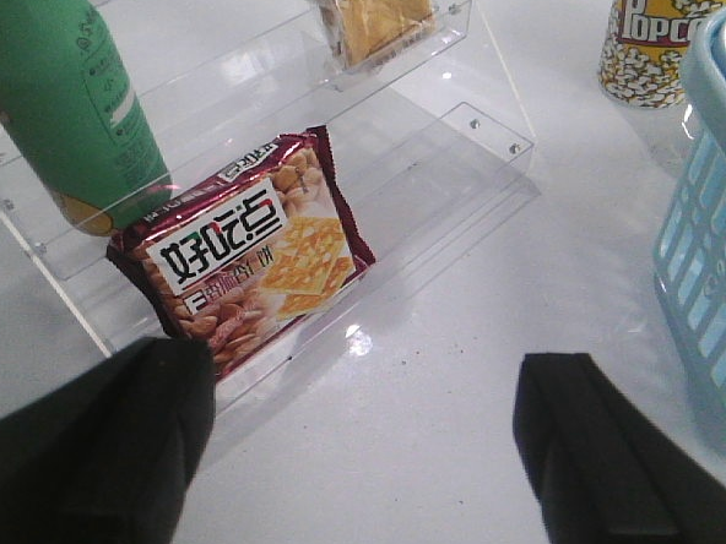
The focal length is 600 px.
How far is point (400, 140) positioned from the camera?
0.542m

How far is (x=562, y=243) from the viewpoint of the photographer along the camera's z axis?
0.464m

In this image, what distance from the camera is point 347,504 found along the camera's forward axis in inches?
14.31

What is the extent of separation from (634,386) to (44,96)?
377 mm

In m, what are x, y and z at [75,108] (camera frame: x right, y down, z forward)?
(-0.137, -0.078, 0.289)

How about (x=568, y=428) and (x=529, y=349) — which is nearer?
(x=568, y=428)

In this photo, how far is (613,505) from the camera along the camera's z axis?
0.241 feet

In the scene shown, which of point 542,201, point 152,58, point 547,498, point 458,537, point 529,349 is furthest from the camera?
point 152,58

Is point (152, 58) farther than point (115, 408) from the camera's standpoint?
Yes

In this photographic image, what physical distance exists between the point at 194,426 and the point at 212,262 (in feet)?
0.836

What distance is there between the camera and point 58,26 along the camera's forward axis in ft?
0.876

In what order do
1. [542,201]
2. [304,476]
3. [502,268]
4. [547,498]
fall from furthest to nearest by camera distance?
[542,201] → [502,268] → [304,476] → [547,498]

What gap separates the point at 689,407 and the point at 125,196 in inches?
14.38

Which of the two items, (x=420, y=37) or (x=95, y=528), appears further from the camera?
(x=420, y=37)

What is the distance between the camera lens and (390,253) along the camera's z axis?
469 millimetres

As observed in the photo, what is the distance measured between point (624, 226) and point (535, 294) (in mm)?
101

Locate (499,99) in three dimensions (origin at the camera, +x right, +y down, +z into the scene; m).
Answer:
(0.131, -0.164, 0.567)

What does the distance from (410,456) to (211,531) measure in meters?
0.124

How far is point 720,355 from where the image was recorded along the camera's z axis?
0.352 m

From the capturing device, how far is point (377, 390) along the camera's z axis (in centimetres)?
40.3

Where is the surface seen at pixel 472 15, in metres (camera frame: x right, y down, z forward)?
(0.121, -0.282, 0.651)

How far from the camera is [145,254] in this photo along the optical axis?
1.061ft

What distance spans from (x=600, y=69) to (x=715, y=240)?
29.0 centimetres
